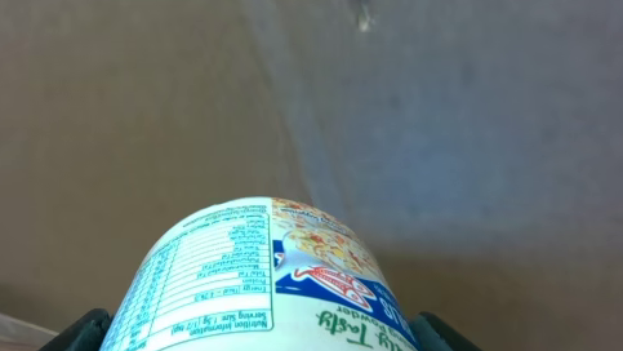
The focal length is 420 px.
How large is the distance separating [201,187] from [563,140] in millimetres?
166

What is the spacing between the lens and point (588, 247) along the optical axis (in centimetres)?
17.4

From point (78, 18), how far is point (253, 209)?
163 millimetres

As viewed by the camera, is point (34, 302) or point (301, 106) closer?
point (301, 106)

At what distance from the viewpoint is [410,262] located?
0.20 m

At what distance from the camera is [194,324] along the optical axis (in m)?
0.07

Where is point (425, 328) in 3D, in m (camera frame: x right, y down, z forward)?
(0.022, 0.030, 0.083)

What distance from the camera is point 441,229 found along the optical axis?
190 millimetres

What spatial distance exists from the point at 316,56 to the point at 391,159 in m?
0.05

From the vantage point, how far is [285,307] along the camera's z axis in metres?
0.07

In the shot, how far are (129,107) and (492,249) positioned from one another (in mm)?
188

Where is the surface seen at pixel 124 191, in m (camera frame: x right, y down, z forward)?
(-0.118, 0.010, 0.253)

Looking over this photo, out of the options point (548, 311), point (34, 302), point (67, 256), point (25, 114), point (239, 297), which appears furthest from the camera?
point (34, 302)

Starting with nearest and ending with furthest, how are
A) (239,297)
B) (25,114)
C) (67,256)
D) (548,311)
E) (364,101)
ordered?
(239,297), (364,101), (548,311), (25,114), (67,256)

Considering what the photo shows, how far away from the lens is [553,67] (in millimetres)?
144

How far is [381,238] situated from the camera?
0.668 ft

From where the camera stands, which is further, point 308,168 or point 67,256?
point 67,256

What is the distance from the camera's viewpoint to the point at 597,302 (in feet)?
0.61

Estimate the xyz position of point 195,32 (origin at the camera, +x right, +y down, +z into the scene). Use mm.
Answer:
(-50, -61, 177)

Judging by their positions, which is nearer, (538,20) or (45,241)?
(538,20)

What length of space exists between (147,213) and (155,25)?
12.3 cm

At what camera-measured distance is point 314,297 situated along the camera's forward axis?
0.07 metres

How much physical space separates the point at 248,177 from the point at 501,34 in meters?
0.12
